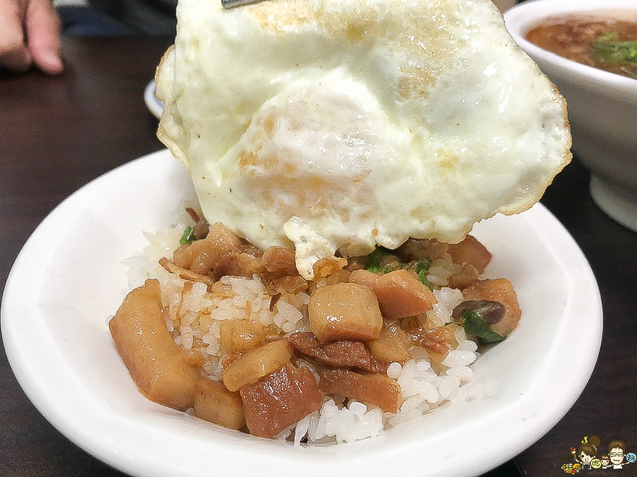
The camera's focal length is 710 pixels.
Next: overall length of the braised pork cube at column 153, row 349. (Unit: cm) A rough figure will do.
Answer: 3
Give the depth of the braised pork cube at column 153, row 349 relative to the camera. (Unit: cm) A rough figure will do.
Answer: 16
